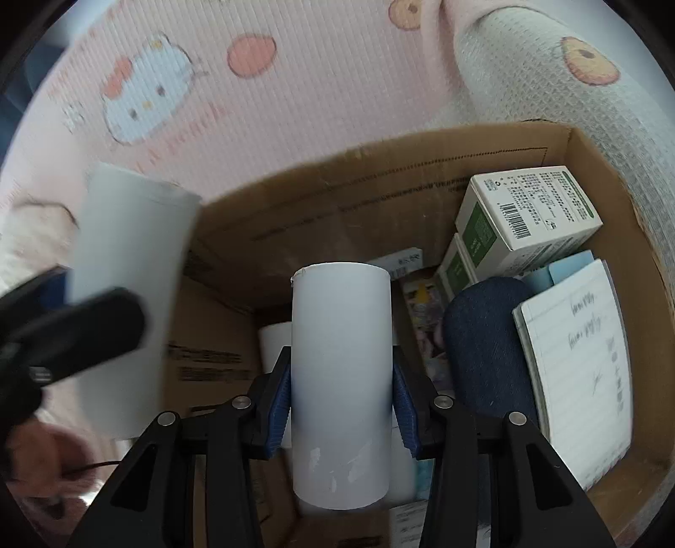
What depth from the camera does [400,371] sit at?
0.098m

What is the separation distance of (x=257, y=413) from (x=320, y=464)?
0.034 metres

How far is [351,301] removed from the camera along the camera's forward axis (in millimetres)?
97

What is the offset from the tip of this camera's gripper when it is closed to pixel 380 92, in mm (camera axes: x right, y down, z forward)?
(49, -267, 125)

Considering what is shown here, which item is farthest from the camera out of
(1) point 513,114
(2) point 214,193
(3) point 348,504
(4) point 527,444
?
(2) point 214,193

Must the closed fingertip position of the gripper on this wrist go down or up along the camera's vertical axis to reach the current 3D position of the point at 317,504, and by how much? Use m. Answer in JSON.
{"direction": "down", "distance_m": 0.056}

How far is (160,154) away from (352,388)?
38.0 centimetres

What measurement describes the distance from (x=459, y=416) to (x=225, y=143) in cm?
35.9

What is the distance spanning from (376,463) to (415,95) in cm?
35.3

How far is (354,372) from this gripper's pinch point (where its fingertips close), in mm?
40

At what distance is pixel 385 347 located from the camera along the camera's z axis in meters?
0.100

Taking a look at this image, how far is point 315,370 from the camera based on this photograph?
9.2cm

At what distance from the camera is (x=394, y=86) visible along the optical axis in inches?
9.71

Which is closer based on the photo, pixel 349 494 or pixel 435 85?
pixel 349 494

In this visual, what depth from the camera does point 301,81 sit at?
240 millimetres

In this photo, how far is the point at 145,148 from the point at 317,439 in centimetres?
40.1

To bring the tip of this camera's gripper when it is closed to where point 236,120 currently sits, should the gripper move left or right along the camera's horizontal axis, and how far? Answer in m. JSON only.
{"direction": "left", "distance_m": 0.131}

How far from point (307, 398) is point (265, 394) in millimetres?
16

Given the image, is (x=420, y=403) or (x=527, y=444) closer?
(x=527, y=444)

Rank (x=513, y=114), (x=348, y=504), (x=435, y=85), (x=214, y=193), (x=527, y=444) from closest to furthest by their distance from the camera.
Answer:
(x=527, y=444)
(x=348, y=504)
(x=513, y=114)
(x=435, y=85)
(x=214, y=193)

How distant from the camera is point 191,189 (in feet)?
1.029

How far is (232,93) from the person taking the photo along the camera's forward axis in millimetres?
235

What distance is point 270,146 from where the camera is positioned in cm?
29.2

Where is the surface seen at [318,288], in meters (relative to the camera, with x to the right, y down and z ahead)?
(-0.008, 0.003, 0.100)

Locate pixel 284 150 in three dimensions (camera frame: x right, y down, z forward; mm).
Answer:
(-70, -168, 298)

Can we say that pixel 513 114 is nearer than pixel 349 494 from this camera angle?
No

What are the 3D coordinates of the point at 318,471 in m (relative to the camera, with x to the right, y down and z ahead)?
(-0.008, 0.074, 0.081)
